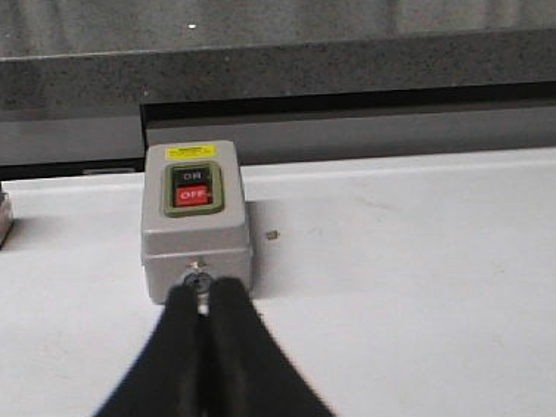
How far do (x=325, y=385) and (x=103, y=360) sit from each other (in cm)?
10.9

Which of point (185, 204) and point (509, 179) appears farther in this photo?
point (509, 179)

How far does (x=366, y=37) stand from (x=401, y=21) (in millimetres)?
41

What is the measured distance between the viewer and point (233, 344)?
0.301 feet

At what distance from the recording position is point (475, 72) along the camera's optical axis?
0.497 metres

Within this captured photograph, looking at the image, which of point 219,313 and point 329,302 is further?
point 329,302

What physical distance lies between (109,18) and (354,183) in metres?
0.223

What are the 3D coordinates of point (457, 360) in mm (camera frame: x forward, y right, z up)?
(365, 84, -71)

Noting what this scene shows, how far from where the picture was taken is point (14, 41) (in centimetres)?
49.4

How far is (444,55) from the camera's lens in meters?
0.489

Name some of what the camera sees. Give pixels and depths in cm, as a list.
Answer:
- grey box (196,215): 38.5 cm

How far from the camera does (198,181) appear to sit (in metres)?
0.408

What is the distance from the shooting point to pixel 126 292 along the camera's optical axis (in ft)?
1.339

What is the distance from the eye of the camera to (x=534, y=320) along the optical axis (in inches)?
15.33

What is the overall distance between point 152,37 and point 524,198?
26.9 centimetres

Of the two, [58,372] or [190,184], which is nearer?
[58,372]

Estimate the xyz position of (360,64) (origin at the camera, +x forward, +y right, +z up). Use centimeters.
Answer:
(48.7, 5.5, 9.7)

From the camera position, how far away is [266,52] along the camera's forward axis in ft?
1.566
